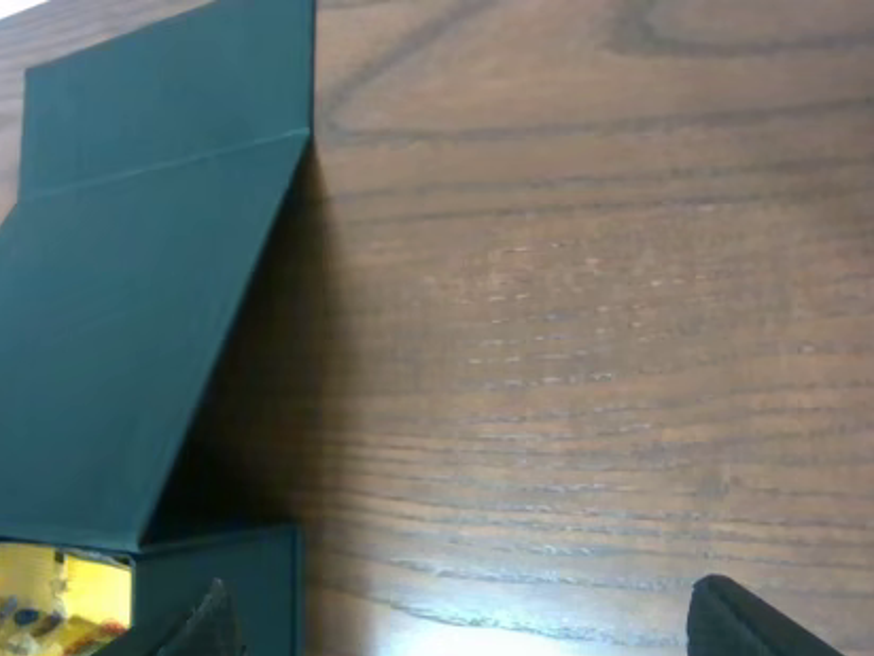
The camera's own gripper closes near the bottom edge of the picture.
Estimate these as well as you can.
<question>How far must I translate sideways so my jaws align with the lid @ 18,446? A rough figure will do. Write numbers in words.</question>
<answer>One hundred sixty-four millimetres to the left.</answer>
<question>If I'm looking through this camera, how far away is the lid @ 18,446? A rough figure will do. Write numbers in words.</question>
<answer>Two hundred fifty-eight millimetres.</answer>
